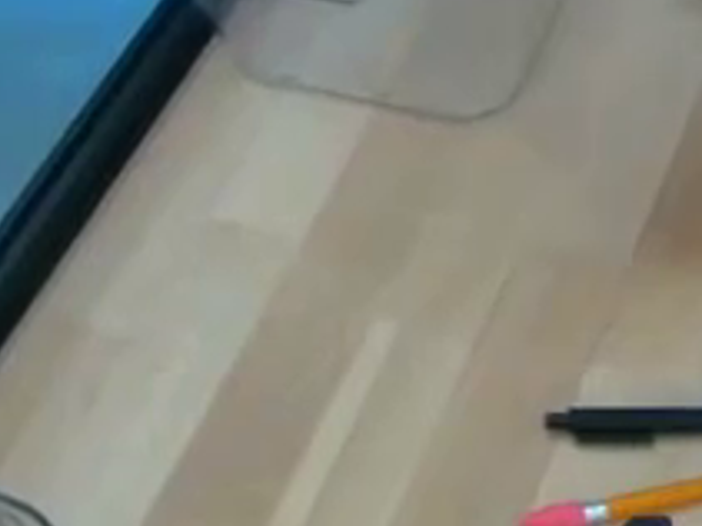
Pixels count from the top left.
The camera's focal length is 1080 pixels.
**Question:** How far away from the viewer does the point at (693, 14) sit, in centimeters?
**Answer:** Depth: 51.6 centimeters.

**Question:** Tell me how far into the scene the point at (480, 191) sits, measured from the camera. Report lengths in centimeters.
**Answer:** That's 48.8 centimeters.

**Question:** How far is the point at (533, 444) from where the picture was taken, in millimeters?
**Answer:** It's 412 millimeters away.

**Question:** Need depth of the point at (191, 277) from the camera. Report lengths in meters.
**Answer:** About 0.501 meters from the camera.

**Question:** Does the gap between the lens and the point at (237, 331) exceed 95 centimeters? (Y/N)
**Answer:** N

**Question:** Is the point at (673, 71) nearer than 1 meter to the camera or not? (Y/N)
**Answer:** Y

